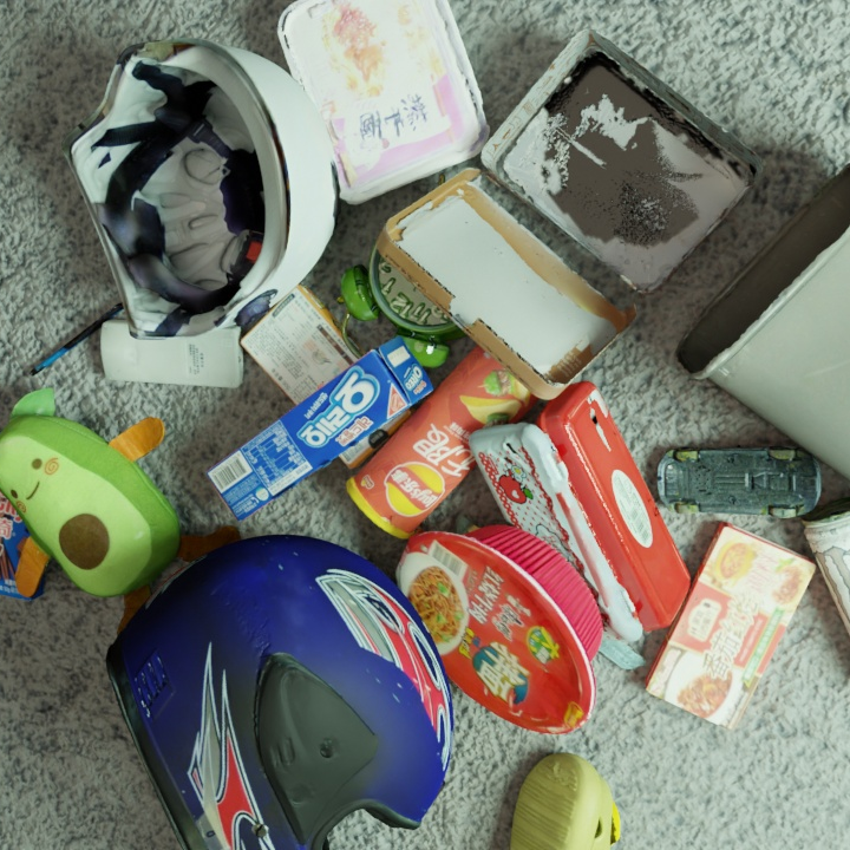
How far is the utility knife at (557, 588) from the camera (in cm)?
91.8
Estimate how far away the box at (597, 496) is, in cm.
85.9
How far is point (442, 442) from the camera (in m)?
0.86
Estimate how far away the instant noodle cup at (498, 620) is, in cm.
86.3
